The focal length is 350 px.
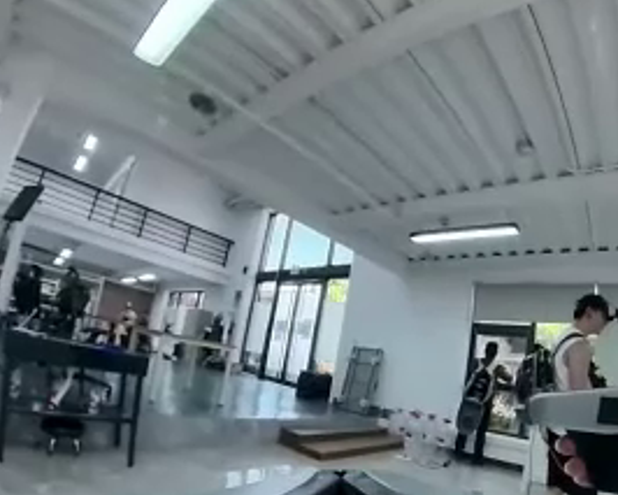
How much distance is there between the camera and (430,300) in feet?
17.269

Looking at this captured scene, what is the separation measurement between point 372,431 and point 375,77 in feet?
14.407

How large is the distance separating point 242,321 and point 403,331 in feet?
8.649

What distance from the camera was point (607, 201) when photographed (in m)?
2.717

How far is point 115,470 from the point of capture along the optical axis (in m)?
2.107

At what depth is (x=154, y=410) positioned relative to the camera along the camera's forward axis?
10.083ft

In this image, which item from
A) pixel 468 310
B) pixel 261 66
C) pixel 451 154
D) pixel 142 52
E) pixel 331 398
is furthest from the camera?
pixel 331 398

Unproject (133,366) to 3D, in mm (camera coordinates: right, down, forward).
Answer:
(-1332, 856, 2416)

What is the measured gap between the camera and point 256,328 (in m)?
5.717

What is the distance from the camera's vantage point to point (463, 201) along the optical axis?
11.031 ft

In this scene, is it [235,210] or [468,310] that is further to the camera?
[235,210]

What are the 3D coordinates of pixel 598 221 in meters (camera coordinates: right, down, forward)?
(3.114, -0.371, 3.125)

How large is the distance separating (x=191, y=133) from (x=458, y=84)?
240.2 centimetres

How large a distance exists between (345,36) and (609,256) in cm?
422.2

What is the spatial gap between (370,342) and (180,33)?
5.173 meters

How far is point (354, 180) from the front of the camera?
145.57 inches

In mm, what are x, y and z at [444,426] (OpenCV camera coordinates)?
(1909, 2510, 4315)

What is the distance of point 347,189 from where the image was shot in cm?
391.9

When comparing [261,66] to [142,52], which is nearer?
[142,52]

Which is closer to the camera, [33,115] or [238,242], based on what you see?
[33,115]

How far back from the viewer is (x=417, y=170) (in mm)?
3244

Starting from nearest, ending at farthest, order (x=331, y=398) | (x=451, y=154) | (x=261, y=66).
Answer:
(x=261, y=66) < (x=451, y=154) < (x=331, y=398)

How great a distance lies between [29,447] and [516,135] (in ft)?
14.389
